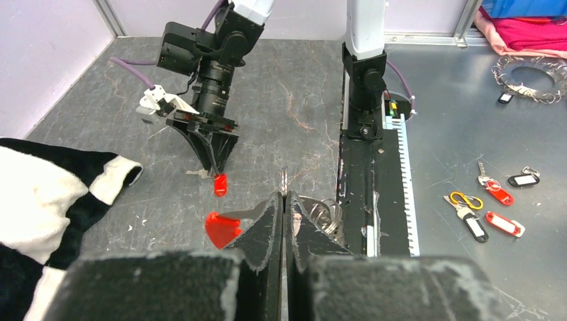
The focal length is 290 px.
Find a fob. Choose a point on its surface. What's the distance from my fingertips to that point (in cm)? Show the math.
Where the fingertips would meet: pixel (284, 197), depth ≈ 14.9 cm
Fob: pixel (526, 180), depth ≈ 49.6 cm
Forward = object depth − fingertip depth = 49.6 − 14.9 = 34.7 cm
Right of the fingertips ≈ 41.5 cm
Down from the fingertips ≈ 1.4 cm
Distance = √(forward² + right² + down²) = √(34.7² + 41.5² + 1.4²) = 54.1 cm
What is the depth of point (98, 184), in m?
0.514
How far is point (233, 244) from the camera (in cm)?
8.2
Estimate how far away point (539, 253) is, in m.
0.429
